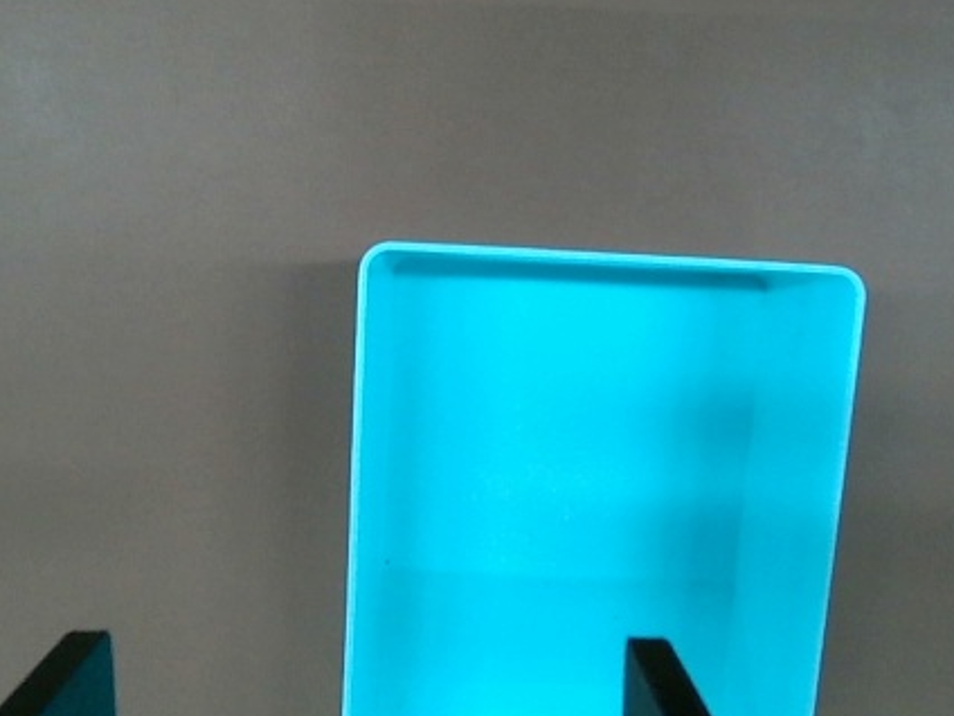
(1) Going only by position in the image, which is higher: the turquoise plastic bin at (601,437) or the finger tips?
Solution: the turquoise plastic bin at (601,437)
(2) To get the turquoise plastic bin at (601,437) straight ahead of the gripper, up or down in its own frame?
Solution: down
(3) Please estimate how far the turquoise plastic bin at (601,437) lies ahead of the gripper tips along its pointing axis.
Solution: 354 mm
